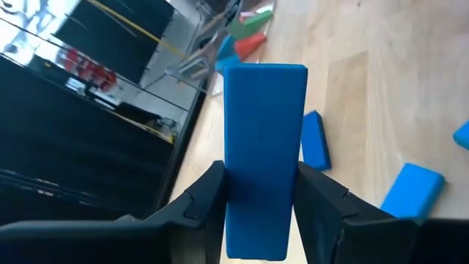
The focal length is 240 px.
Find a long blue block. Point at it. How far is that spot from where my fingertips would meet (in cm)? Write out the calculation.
Where the fingertips would meet: at (258, 175), depth: about 11.0 cm
Long blue block: at (264, 92), depth: about 8.4 cm
Forward = object depth - fingertip depth = 8.4 - 11.0 = -2.6 cm
Right of the fingertips: about 0.0 cm
Down from the fingertips: about -3.4 cm
Distance = sqrt(forward^2 + right^2 + down^2) = sqrt((-2.6)^2 + 0.0^2 + (-3.4)^2) = 4.3 cm
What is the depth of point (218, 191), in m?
0.075
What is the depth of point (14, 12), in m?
2.571
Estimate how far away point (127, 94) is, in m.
3.420
